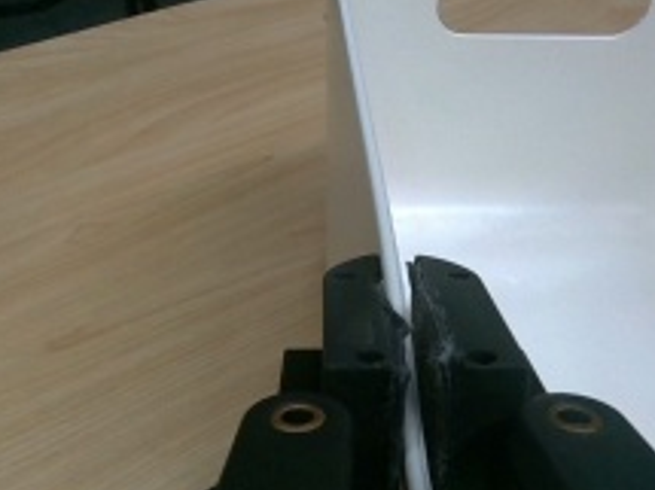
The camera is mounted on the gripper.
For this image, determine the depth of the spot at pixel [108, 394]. 24.7 cm
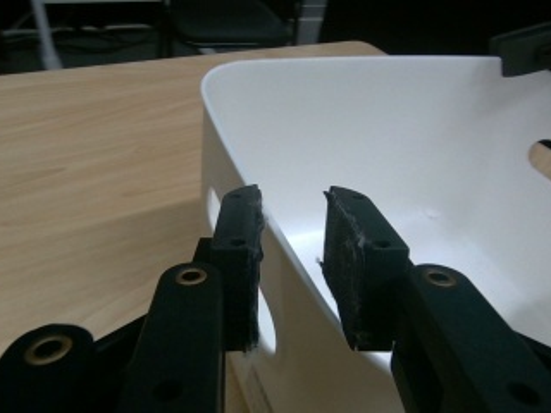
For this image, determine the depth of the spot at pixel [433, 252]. 31.9 cm
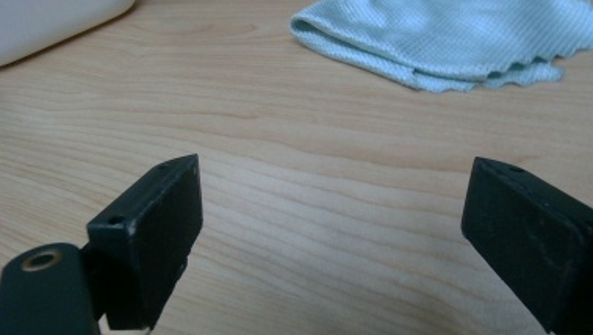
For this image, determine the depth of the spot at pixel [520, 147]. 14.6 cm
